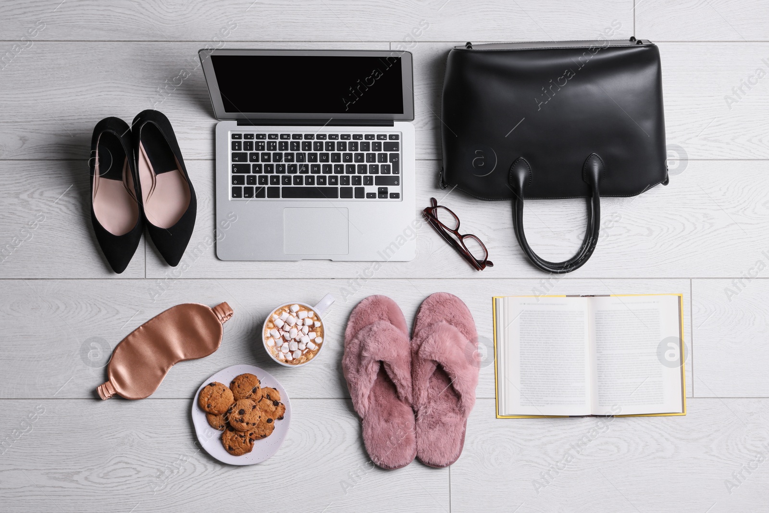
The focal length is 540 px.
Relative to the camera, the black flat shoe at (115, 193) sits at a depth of 0.87 m.
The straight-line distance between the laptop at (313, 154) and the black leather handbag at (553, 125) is 0.38 m.
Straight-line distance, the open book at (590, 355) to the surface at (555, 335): 0.07 m.
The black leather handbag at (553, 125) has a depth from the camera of 0.83 m.
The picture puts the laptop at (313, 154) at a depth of 0.87 m.
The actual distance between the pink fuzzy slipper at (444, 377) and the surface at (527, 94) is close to 0.47 m.
